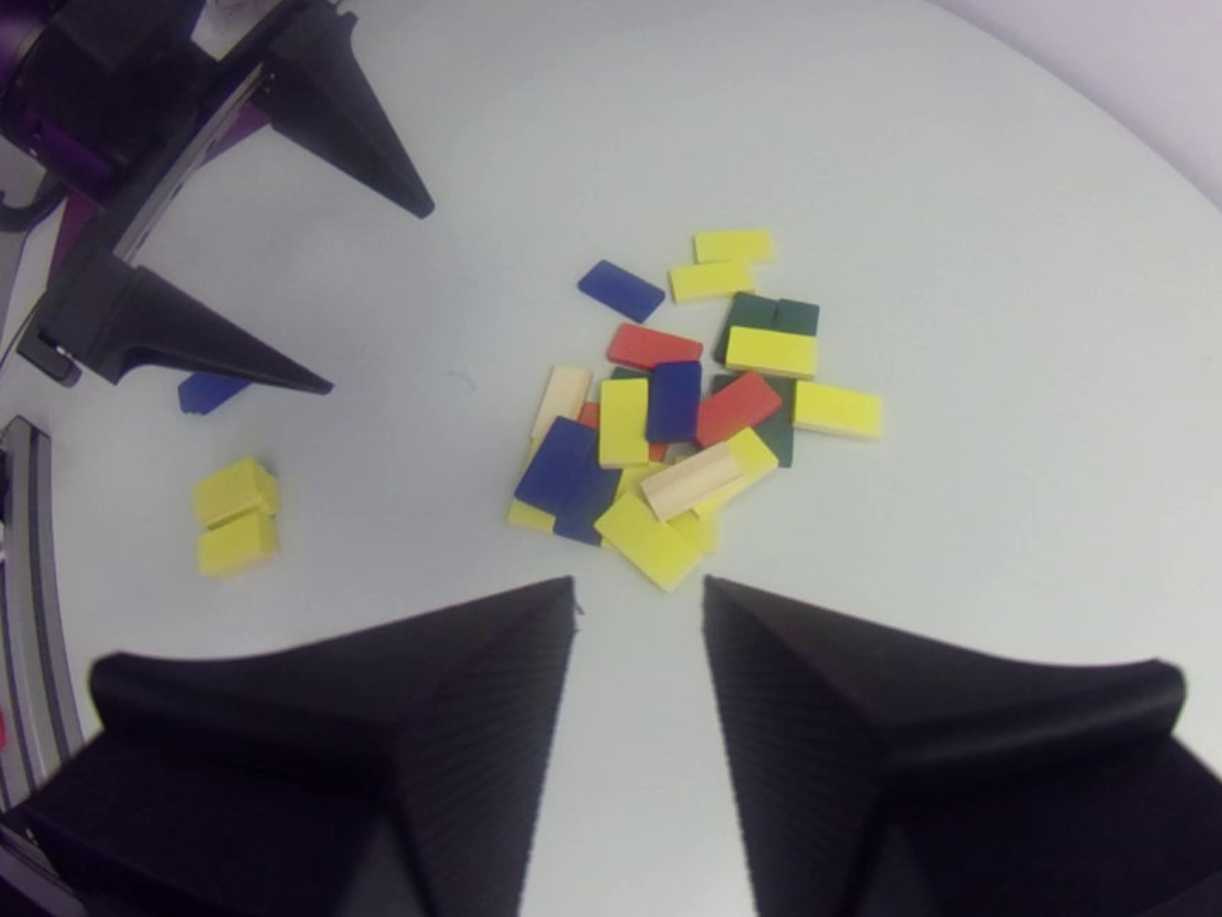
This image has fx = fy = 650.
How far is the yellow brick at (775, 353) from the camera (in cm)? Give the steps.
True size ≈ 4.1 cm
Opposite edges: (728, 346), (815, 359)
Size in pixels = sqrt((815 - 728)^2 + (359 - 346)^2) = 88 px
Depth = focal length * true size / size in pixels = 650 * 4.1 / 88 = 30.3 cm
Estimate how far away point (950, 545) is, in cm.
25.5
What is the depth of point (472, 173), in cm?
39.7
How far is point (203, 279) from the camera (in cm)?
38.4
